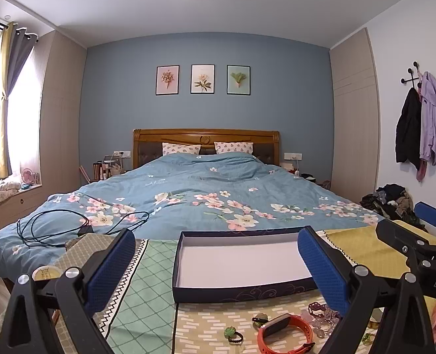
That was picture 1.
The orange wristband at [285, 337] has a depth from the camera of eighteen centimetres.
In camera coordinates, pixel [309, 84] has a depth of two hundred thirty-seven centimetres.
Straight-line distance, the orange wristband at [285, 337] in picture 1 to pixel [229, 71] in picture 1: two hundred sixty-four centimetres.
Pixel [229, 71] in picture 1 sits two hundred thirty-three centimetres from the camera.
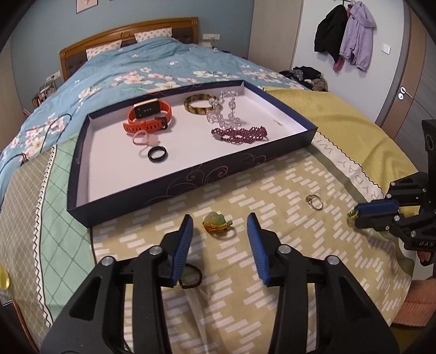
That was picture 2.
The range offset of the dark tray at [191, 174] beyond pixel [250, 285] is three centimetres.
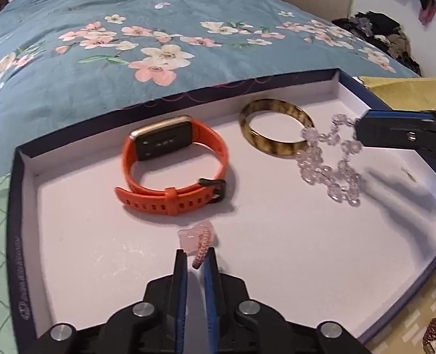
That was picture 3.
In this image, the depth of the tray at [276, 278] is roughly thirteen centimetres.
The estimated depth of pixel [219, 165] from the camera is eighteen centimetres.
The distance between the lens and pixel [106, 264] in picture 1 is seven centimetres.
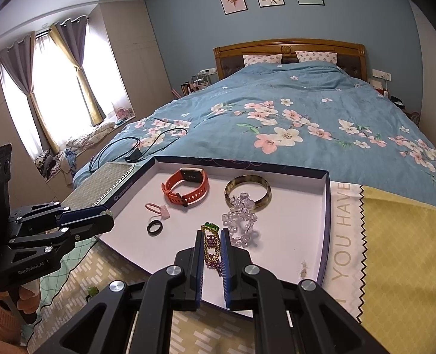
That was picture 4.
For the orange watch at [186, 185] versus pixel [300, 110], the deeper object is pixel [300, 110].
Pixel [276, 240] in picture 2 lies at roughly nine centimetres from the camera.
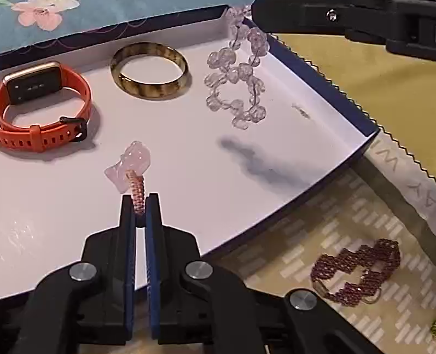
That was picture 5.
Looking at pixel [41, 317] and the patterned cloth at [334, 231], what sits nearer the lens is pixel [41, 317].
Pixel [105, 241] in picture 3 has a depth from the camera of fourteen centimetres.
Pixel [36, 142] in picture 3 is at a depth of fifteen centimetres.
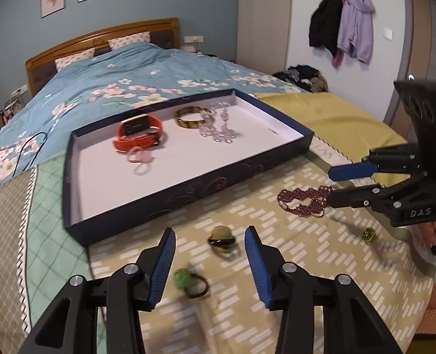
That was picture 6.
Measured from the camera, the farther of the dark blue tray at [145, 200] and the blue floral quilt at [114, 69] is the blue floral quilt.
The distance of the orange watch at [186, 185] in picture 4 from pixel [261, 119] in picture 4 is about thirty-nine centimetres.
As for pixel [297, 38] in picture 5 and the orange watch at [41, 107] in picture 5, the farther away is pixel [297, 38] in picture 5.
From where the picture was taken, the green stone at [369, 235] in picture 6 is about fourteen centimetres away.
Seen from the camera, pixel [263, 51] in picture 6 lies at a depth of one hundred ninety-three centimetres.
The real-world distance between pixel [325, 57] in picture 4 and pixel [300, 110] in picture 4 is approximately one hundred twenty-nine centimetres.
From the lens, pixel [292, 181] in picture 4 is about twenty-three centimetres away.
